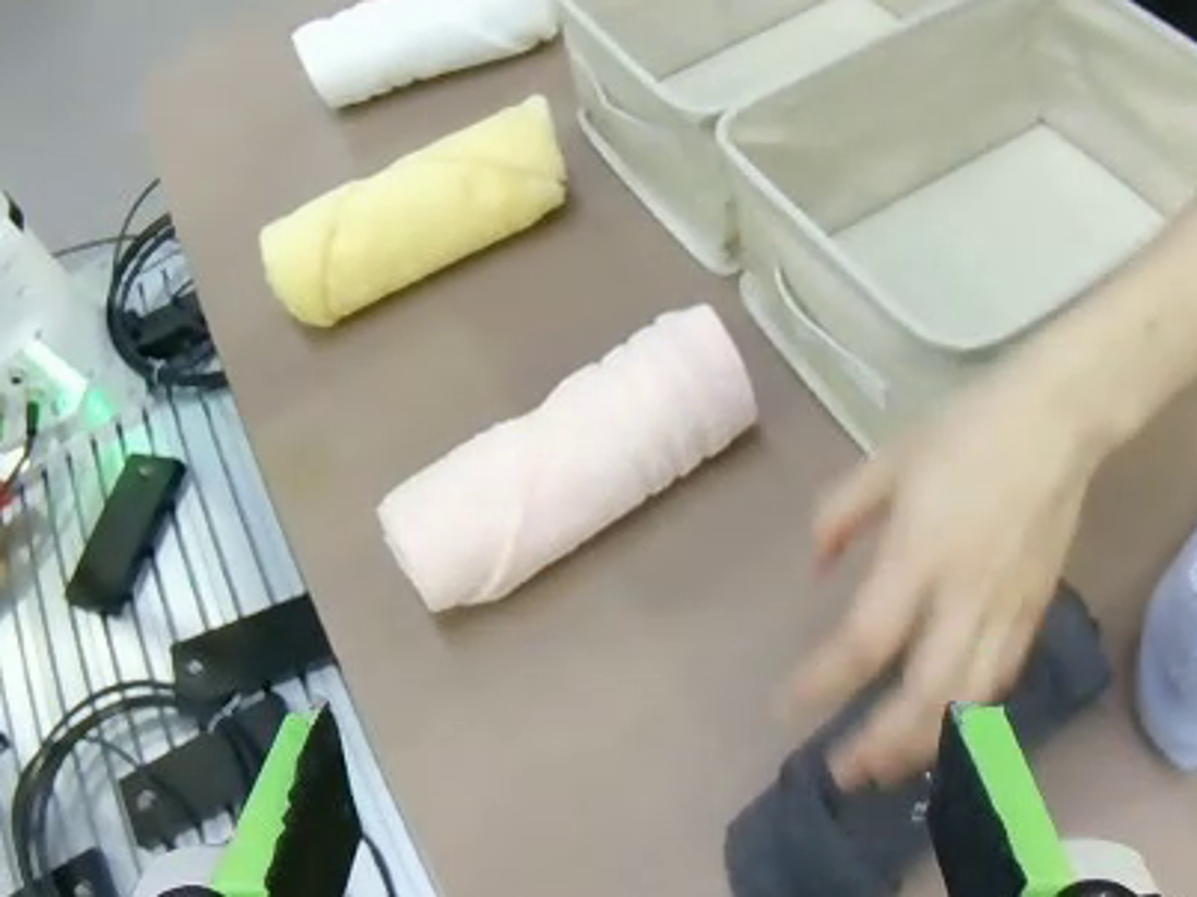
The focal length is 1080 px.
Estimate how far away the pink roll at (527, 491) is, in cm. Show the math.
Physical size ~ 21.4 cm
Opposite edges: (404, 571), (738, 355)
Size in pixels = sqrt((738 - 404)**2 + (571 - 355)**2) = 398 px
Distance = focal length * physical size / size in pixels = 1080 * 21.4 / 398 = 58.1 cm
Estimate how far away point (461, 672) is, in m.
0.59
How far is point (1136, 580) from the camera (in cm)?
53.8
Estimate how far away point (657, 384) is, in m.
0.58
